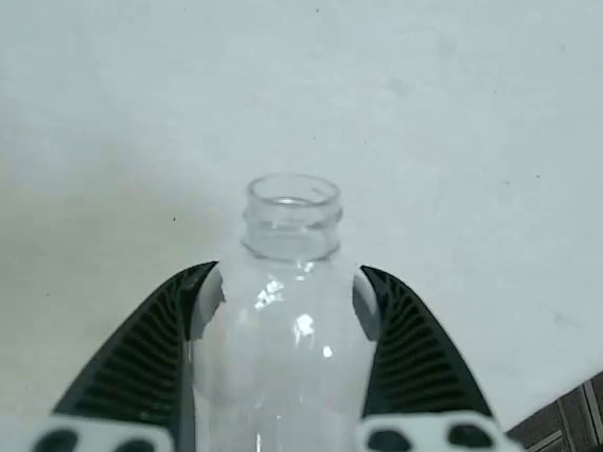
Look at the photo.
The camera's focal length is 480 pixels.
Tell me the distance from the camera to point column 281, row 124. I need it in millimeters. Use a full sentence.

The range from the camera to point column 281, row 124 is 166 mm.

Tell me the distance from the camera to point column 542, row 185. I need it in millimeters. Use a full sentence.

Point column 542, row 185 sits 195 mm from the camera.

I need the depth offset of point column 29, row 380 relative to point column 67, row 437, please. I need it in millimeters. Use a full sentence.

Compared with point column 67, row 437, point column 29, row 380 is farther from the lens by 86 mm.

Find the real distance, not the image one, between point column 281, row 124 and point column 29, row 380. I need it in millimeters. Use a full sentence.

Measured in 3D, the distance from point column 281, row 124 to point column 29, row 380 is 122 mm.

Give the 3D distance separating point column 67, row 437 and point column 385, row 146. I need it in millimeters. Use a full sentence.

Point column 67, row 437 and point column 385, row 146 are 138 mm apart.

Depth to point column 502, row 417, please. I need it in millimeters. Use a full sentence.

From the viewpoint of this photo, point column 502, row 417 is 207 mm away.

